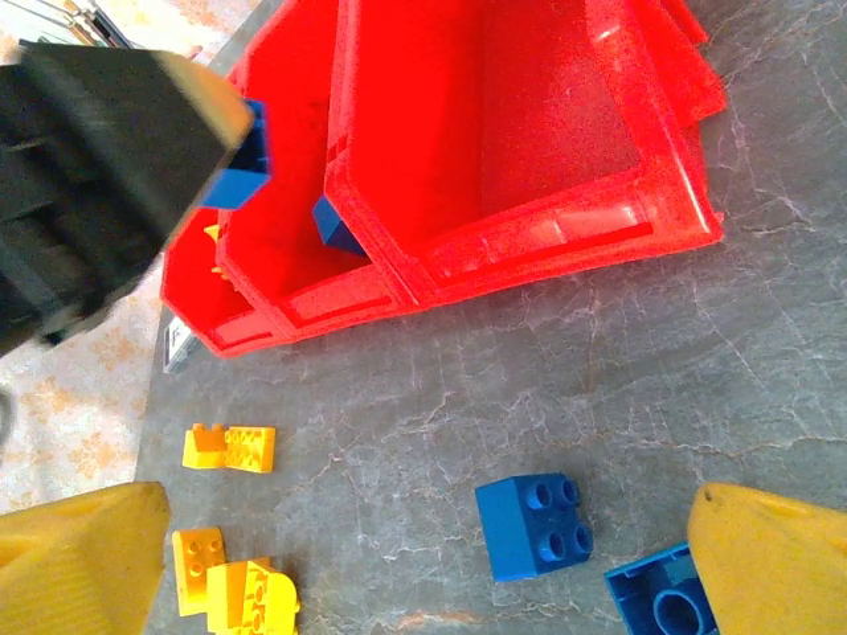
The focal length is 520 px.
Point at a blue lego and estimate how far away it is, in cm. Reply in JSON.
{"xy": [532, 525], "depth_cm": 17.3}
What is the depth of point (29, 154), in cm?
13.1
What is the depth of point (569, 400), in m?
0.201
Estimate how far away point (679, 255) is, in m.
0.179
